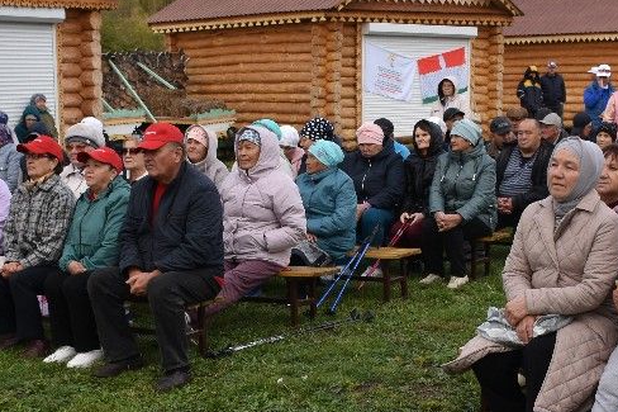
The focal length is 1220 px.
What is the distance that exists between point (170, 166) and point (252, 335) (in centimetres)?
155

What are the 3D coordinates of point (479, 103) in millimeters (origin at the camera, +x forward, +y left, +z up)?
(23231, -3207, 1916)

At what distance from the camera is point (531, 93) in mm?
17932

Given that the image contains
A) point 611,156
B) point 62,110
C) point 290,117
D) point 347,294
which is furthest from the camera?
point 290,117

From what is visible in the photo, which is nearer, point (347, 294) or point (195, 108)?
point (347, 294)

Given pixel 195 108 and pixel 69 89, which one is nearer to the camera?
pixel 69 89

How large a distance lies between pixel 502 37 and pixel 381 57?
9.82ft

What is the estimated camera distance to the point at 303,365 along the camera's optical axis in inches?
304

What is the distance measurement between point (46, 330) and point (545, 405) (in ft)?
14.1

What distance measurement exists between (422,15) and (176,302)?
1552cm

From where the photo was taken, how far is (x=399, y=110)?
2216 cm

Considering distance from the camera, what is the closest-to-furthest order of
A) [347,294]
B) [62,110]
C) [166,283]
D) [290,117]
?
[166,283], [347,294], [62,110], [290,117]

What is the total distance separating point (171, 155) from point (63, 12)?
1060cm

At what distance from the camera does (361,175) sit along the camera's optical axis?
36.3 ft

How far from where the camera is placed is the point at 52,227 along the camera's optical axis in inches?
329

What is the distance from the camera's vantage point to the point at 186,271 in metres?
7.73

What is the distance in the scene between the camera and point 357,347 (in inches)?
320

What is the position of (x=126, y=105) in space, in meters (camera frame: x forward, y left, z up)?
(24.75, 3.64, 1.98)

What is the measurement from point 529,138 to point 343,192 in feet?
7.32

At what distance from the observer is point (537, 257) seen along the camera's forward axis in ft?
19.7

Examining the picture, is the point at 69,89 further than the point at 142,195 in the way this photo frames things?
Yes

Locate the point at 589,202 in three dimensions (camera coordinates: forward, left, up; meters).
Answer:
(5.85, -1.34, 0.02)

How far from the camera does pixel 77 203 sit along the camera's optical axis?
838 cm
